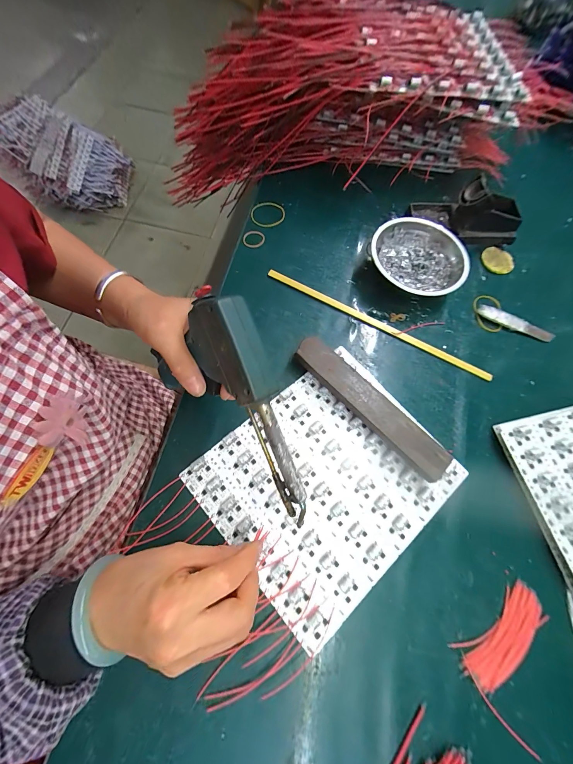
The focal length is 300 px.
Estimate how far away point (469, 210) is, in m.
0.396
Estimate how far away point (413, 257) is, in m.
0.384
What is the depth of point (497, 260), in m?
0.440
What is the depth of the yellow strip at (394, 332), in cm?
38.5
